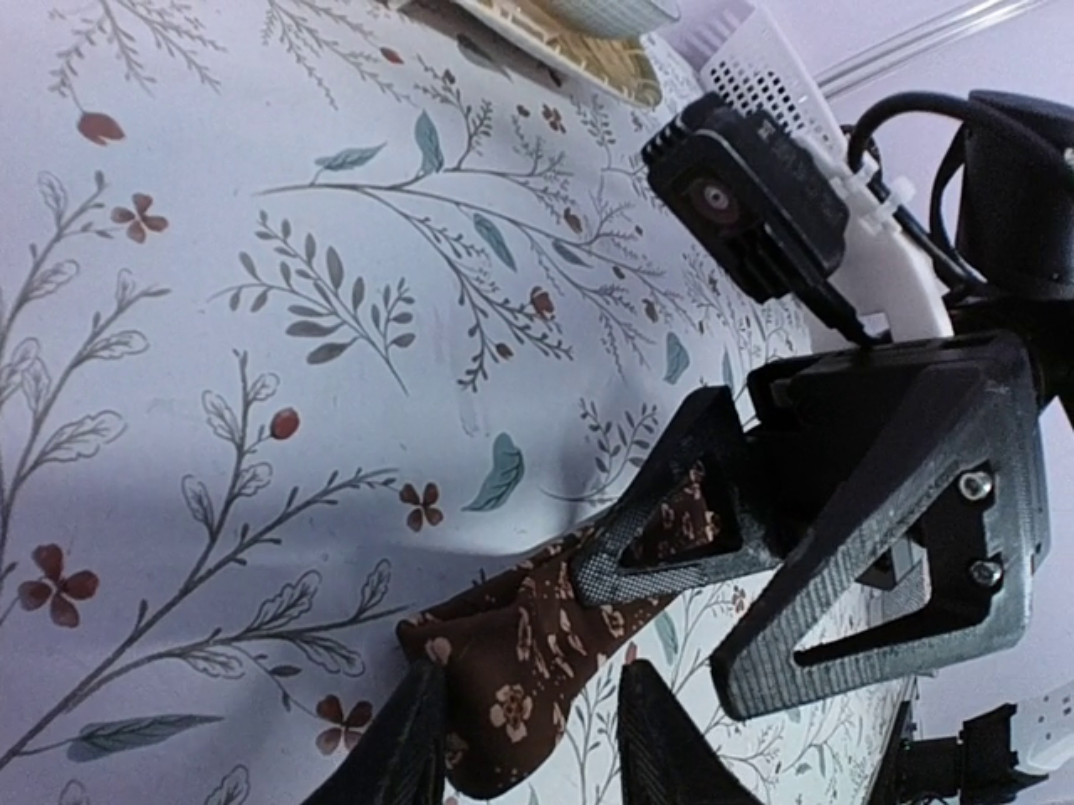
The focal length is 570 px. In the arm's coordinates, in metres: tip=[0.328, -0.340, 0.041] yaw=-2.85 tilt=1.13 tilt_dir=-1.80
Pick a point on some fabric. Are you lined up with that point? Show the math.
Fabric: at (516, 641)
Going straight down, the gripper lands at: (499, 681)
Offset right in the picture ≈ 0.009 m
Offset up in the picture ≈ 0.008 m
Picture right, in the arm's axes = (cos(yaw), sin(yaw)) = (cos(-2.85), sin(-2.85)) = (-0.958, -0.287)
Picture up, in the arm's axes = (-sin(yaw), cos(yaw)) = (0.287, -0.958)
Move = offset right * picture right + offset up * picture up = 0.009 * (-0.958, -0.287) + 0.008 * (0.287, -0.958) = (-0.006, -0.010) m
Goal = tip + move = (0.328, -0.340) + (-0.006, -0.010) = (0.322, -0.350) m
Length of the move = sqrt((-0.006)^2 + (-0.010)^2) = 0.012 m
Lined up (within 0.02 m)? 0.012 < 0.02, so yes
